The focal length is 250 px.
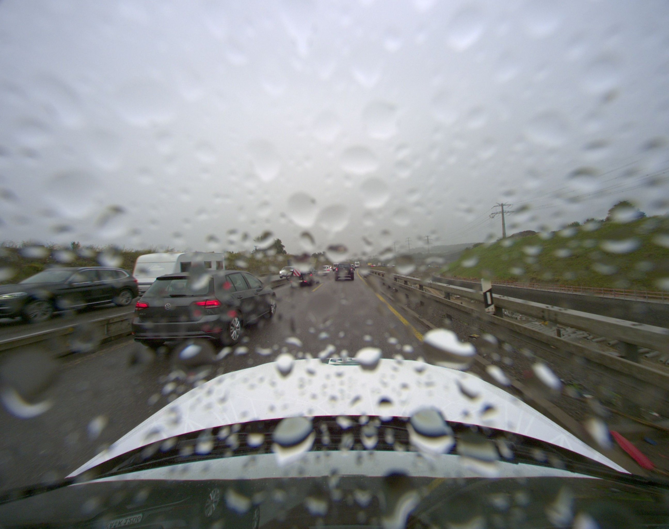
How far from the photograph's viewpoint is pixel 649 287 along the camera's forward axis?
35684 mm

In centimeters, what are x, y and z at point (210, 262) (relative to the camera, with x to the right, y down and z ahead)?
(-866, -5, 1682)

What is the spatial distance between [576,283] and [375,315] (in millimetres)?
60776

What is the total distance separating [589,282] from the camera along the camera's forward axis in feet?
151

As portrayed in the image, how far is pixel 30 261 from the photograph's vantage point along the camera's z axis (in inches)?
710

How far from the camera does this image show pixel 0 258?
16750 mm

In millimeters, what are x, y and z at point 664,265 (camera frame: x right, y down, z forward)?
(49223, 409, 37897)

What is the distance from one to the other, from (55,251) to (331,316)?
87.9 ft

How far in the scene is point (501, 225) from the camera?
384 centimetres

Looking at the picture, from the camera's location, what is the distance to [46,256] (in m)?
19.5

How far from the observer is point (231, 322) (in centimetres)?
472

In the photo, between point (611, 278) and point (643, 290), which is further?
point (611, 278)

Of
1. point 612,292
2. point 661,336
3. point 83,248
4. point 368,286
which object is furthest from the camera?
point 612,292

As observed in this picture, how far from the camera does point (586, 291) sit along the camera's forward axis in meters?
45.1

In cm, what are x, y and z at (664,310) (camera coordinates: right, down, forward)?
(4066, 583, 3133)

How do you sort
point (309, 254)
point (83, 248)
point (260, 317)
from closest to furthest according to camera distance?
point (260, 317) → point (309, 254) → point (83, 248)

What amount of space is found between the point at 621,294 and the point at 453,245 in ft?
167

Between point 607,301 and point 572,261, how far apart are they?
22.9m

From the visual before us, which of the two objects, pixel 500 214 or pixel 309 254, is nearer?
pixel 500 214

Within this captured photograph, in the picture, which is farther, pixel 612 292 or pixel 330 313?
pixel 612 292

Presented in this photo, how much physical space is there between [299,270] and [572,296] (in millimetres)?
53112

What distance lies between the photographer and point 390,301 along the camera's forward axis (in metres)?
9.38

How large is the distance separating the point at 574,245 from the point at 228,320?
280 ft
